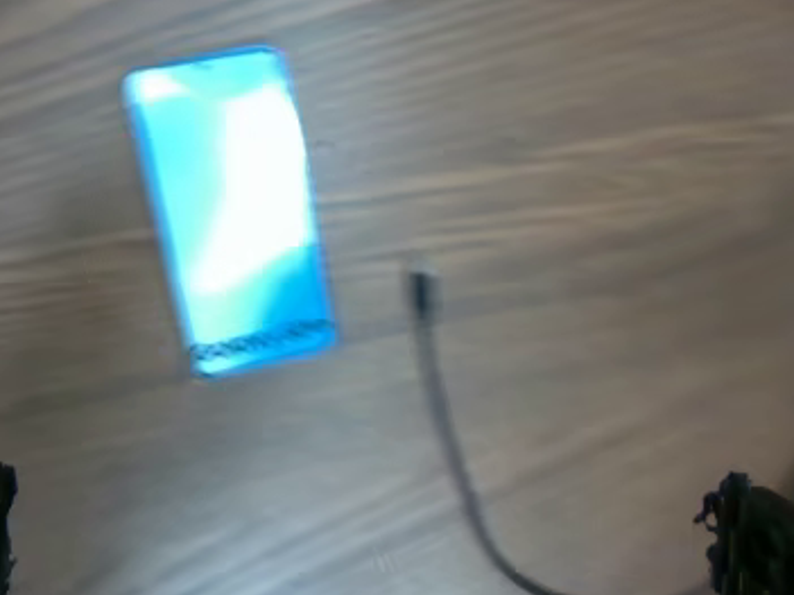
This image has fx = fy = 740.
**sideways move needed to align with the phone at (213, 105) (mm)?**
left: 79

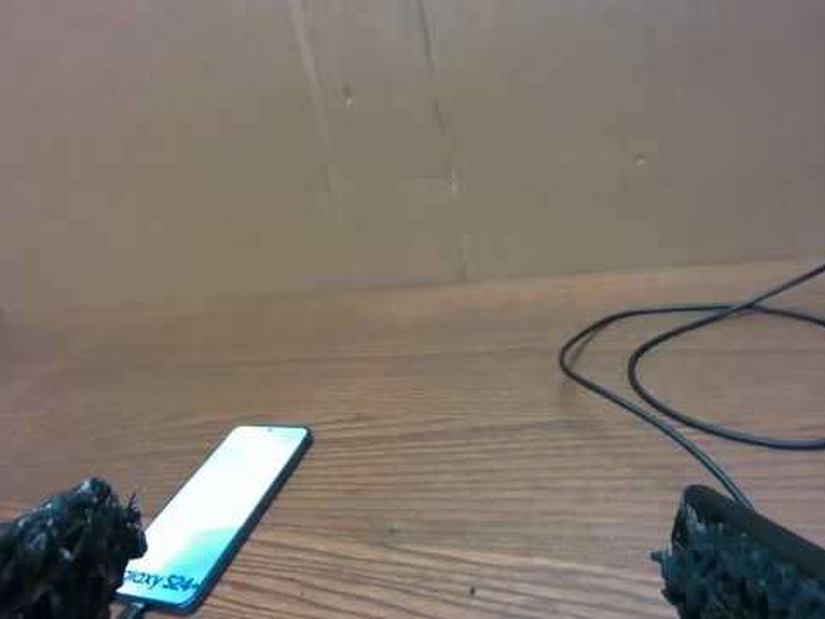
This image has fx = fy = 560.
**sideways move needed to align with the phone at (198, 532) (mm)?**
left: 135

